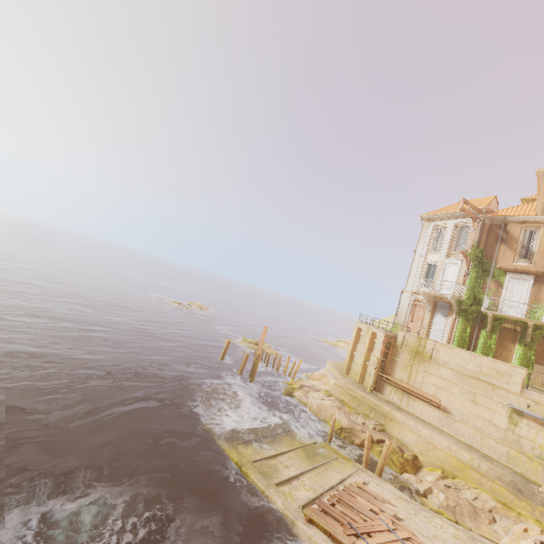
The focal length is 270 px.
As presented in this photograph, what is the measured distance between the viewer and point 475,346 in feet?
74.2

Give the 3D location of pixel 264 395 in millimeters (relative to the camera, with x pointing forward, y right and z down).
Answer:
(25391, -674, 11545)

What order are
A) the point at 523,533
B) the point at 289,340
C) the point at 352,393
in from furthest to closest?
the point at 289,340
the point at 352,393
the point at 523,533

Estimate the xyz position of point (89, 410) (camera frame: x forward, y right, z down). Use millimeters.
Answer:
(15789, -10584, 8018)

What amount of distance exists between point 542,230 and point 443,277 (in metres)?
7.71

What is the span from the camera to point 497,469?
14.9 m

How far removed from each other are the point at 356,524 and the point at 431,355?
1344 centimetres

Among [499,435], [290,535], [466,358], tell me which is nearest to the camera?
[290,535]

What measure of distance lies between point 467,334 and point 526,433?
335 inches

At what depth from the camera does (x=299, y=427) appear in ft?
63.2

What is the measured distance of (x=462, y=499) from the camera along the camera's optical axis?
14242 mm

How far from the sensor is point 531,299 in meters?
21.0

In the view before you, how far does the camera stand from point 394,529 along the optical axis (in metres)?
11.1

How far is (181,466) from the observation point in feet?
44.5

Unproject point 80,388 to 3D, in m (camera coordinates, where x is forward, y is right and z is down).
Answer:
(17.62, -12.42, 7.57)

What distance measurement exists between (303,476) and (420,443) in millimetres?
8906

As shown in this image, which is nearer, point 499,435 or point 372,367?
point 499,435

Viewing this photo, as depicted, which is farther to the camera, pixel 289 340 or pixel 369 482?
pixel 289 340

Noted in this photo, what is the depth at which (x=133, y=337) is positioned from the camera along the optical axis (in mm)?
30516

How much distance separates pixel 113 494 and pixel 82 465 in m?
2.22

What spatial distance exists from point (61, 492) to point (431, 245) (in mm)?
32481

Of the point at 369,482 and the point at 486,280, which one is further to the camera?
the point at 486,280

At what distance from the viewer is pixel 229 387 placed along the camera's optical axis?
24.2 meters
